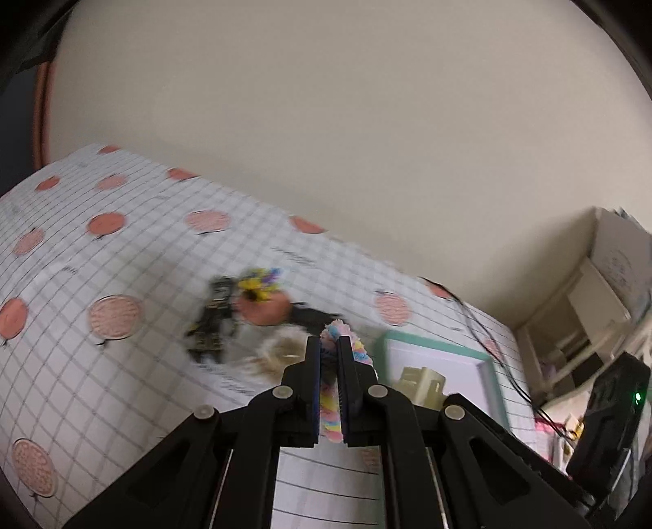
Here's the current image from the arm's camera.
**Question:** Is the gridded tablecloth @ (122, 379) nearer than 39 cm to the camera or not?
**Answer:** yes

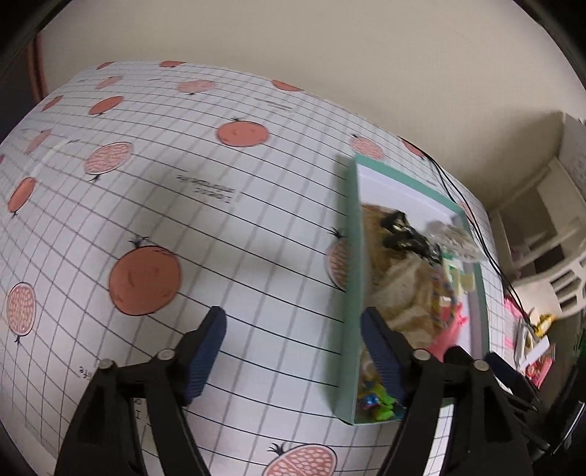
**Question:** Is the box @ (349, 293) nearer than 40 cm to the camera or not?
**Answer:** yes

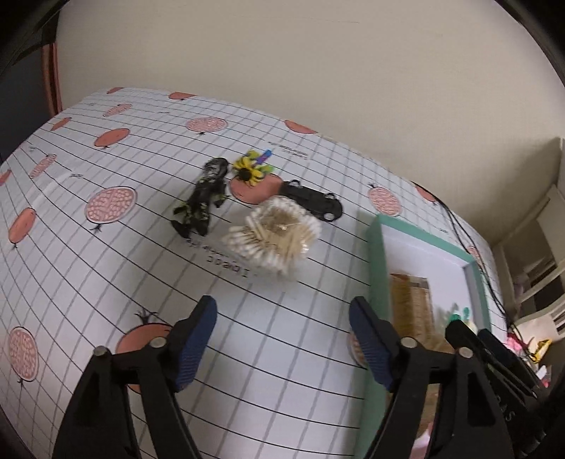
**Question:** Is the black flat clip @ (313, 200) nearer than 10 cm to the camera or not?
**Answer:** no

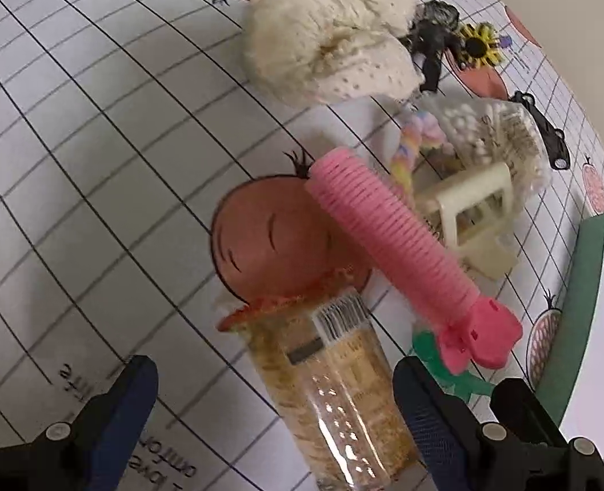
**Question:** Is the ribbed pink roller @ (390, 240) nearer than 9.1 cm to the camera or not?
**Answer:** no

